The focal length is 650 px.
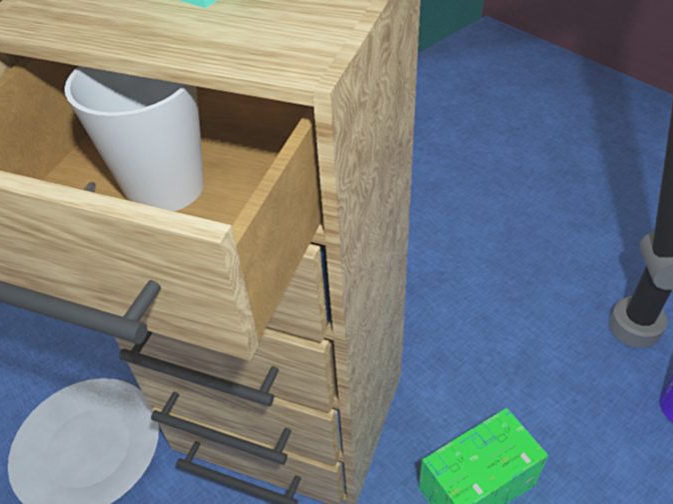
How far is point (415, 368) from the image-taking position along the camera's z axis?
0.91 m

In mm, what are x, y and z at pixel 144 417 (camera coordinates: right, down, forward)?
(-253, 219, 860)

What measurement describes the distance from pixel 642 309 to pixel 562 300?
12.3 centimetres

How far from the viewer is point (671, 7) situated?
1.22m

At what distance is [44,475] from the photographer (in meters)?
0.82

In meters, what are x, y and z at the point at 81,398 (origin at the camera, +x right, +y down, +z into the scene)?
(-0.347, 0.200, 0.886)

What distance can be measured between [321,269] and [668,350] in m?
0.65

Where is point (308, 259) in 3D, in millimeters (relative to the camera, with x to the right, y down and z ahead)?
(-19, 5, 448)

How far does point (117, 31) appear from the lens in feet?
1.36

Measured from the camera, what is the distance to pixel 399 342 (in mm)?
814

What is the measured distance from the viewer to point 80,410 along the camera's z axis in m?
0.88

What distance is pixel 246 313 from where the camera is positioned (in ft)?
1.16

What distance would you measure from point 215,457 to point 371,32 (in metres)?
0.57

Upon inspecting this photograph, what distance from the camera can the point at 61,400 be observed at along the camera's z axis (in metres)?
0.88

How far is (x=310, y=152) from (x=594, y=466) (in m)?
0.61

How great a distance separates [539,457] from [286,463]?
280mm

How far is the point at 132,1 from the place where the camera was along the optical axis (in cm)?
44.0
